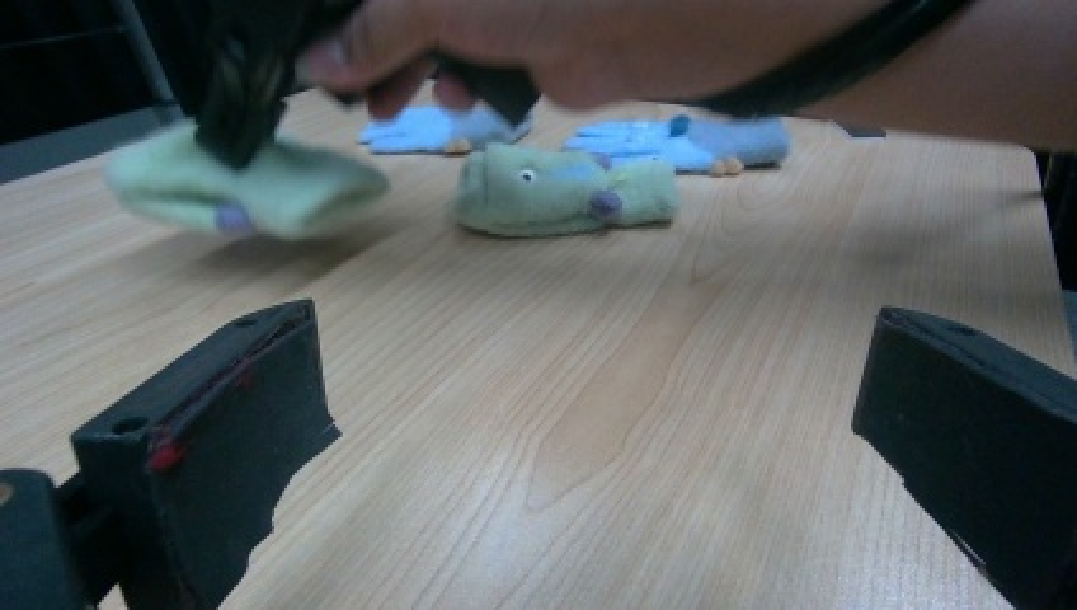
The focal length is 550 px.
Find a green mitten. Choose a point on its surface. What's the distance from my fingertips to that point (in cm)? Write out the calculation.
Where the fingertips would meet: at (585, 342), depth ≈ 11.4 cm
Green mitten: at (303, 189), depth ≈ 23.5 cm
Forward = object depth - fingertip depth = 23.5 - 11.4 = 12.1 cm
Right of the fingertips ≈ -11.0 cm
Down from the fingertips ≈ -5.7 cm
Distance = √(forward² + right² + down²) = √(12.1² + (-11.0)² + (-5.7)²) = 17.3 cm
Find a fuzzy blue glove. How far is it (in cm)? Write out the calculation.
Location: (707, 146)
Edges: (573, 138), (788, 149)
Span in the image = √((788 - 573)² + (149 - 138)²) = 215 px
True span ≈ 13.5 cm
Depth = focal length · true span / span in the image = 550 · 13.5 / 215 = 34.5 cm
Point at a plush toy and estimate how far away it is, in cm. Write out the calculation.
Location: (532, 194)
Edges: (458, 190), (674, 190)
Span in the image = 674 - 458 = 216 px
True span ≈ 11.0 cm
Depth = focal length · true span / span in the image = 550 · 11.0 / 216 = 28.0 cm
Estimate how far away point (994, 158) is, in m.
0.330
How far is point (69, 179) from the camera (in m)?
0.394
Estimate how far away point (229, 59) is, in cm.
19.0
